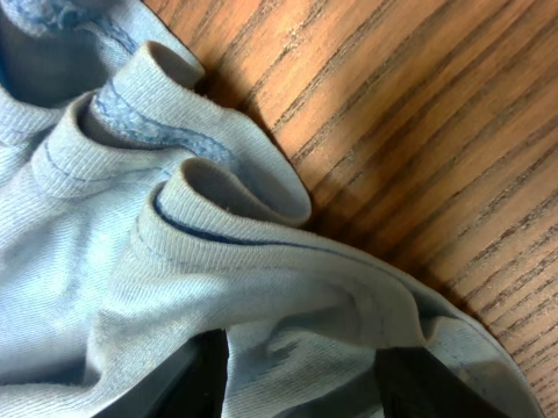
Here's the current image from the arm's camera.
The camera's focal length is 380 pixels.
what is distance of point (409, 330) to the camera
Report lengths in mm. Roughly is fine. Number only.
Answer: 82
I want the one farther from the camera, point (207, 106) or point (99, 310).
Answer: point (99, 310)
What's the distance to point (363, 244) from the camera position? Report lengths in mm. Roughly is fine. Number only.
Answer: 89
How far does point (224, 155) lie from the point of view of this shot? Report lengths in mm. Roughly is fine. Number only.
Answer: 85
